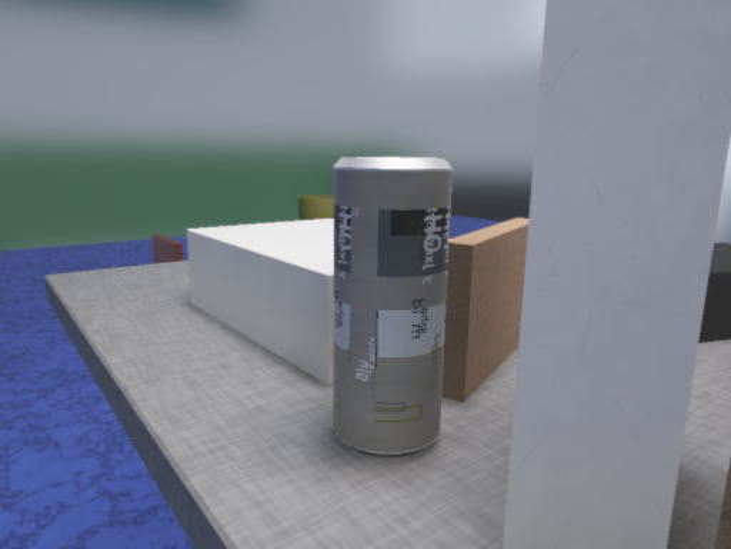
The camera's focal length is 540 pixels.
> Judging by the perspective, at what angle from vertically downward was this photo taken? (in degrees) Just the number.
77
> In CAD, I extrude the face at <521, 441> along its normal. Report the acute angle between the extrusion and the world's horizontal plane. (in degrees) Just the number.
0
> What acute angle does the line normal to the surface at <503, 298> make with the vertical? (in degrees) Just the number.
90
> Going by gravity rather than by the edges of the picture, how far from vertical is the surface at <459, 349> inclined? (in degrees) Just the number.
1
